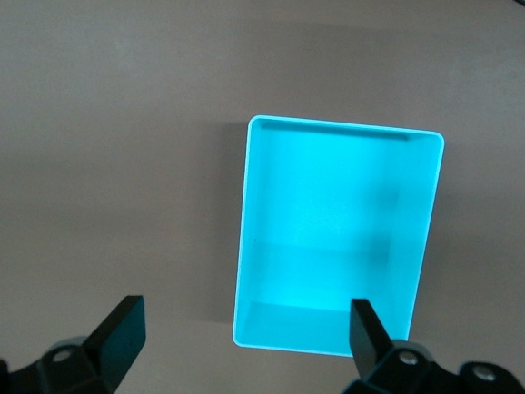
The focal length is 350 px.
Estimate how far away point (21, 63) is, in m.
0.521
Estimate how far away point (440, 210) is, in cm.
54.1
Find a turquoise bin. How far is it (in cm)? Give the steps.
Pixel: (339, 194)
Edge pixels: (325, 353), (347, 123)
Size in pixels = sqrt((347 - 325)^2 + (353 - 123)^2) = 231 px
True size ≈ 32.5 cm
Depth = focal length * true size / size in pixels = 350 * 32.5 / 231 = 49.2 cm
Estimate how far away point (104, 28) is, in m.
0.508
